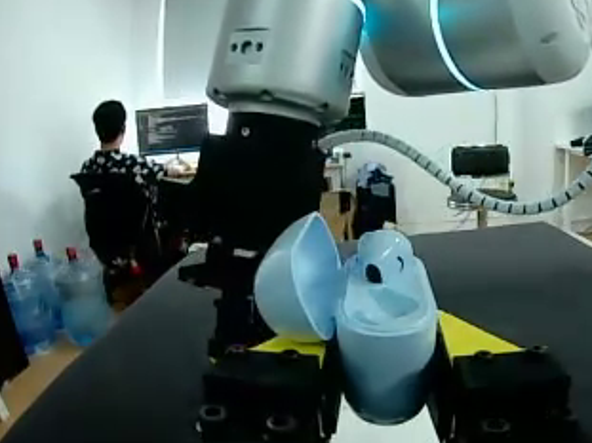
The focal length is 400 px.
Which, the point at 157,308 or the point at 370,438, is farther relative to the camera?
the point at 157,308

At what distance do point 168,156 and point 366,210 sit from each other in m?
1.444

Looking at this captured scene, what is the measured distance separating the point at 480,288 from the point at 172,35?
3.093 meters

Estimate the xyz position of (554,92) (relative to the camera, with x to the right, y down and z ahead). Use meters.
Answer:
(1.861, -0.917, 2.360)

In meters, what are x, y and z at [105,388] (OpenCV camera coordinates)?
(-0.186, 0.160, 0.326)

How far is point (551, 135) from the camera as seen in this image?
2438 millimetres

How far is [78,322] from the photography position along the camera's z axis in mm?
1742

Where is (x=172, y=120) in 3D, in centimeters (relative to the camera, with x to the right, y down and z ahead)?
(-90.9, -68.3, 272.6)

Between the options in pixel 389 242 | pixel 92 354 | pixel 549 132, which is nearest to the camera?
pixel 389 242

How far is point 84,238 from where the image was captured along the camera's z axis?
2488 millimetres

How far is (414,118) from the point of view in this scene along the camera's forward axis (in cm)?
269.7

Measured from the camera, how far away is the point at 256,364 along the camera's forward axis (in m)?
0.088

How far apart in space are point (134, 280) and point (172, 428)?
2.121 m

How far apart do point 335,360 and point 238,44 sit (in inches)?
7.32

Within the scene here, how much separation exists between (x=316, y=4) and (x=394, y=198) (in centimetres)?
250.5

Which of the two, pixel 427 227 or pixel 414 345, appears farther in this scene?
pixel 427 227

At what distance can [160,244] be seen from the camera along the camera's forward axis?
2.206 meters

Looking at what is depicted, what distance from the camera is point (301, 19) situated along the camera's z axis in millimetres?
208

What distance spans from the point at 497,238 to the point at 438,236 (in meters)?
0.106

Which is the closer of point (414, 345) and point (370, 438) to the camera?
point (414, 345)

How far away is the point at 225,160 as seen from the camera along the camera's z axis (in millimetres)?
238

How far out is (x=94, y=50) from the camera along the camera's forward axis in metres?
2.452

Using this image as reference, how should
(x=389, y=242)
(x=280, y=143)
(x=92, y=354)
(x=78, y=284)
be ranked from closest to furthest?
(x=389, y=242) < (x=280, y=143) < (x=92, y=354) < (x=78, y=284)
